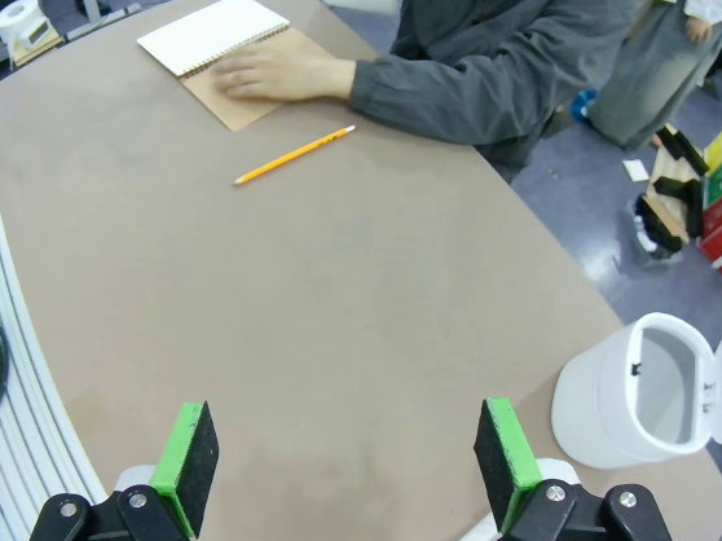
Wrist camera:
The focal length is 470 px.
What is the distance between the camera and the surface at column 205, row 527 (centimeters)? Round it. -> Roughly 37 cm.
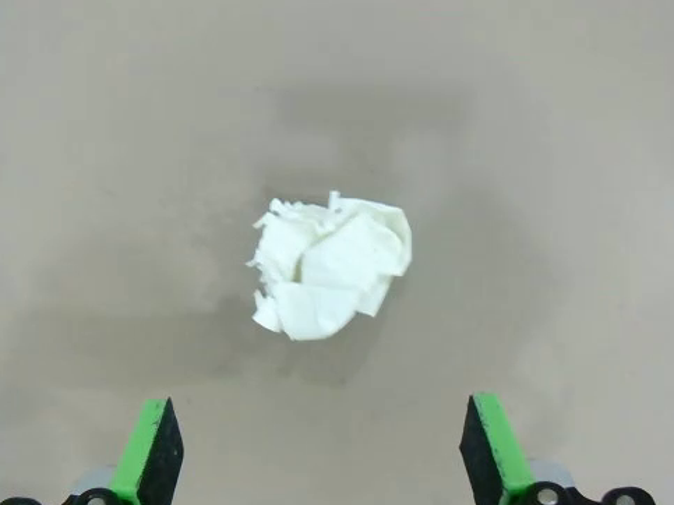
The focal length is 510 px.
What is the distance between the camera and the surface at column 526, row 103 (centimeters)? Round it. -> Roughly 21 cm.
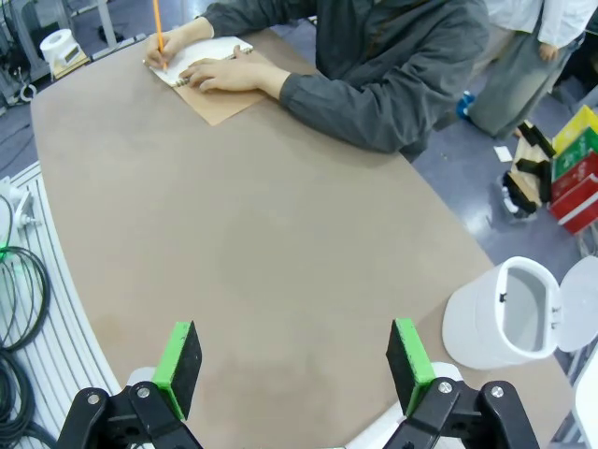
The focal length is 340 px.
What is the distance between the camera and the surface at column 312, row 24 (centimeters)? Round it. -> Roughly 217 cm.
